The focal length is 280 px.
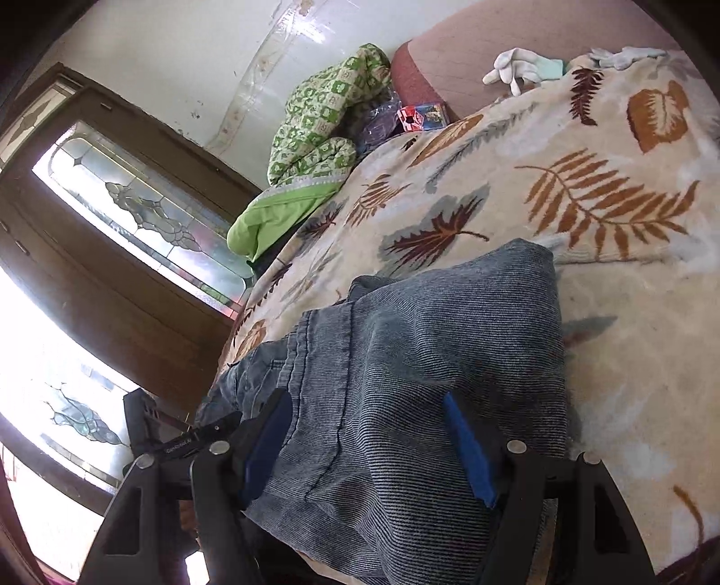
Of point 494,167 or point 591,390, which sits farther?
point 494,167

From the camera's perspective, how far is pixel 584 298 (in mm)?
122

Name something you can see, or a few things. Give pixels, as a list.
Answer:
- glazed wooden door (134, 212)

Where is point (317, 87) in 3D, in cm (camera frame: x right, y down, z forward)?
(-13.3, -64.1, 56.7)

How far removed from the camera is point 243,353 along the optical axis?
51.7cm

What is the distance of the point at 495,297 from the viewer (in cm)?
13.0

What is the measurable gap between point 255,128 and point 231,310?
31.58 inches

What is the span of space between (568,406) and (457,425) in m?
0.067

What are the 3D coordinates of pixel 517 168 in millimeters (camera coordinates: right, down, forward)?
(157, -153, 223)

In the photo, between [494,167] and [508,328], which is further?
[494,167]

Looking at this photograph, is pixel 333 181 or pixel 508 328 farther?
pixel 333 181

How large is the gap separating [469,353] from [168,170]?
4.462ft

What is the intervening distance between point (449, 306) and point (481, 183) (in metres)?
0.195

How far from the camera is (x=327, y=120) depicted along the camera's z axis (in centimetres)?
53.5

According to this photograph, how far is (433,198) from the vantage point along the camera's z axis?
31.2 centimetres

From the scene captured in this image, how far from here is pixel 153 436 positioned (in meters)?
0.233

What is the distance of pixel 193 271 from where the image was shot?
95.7cm

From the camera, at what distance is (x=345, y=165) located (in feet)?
1.881
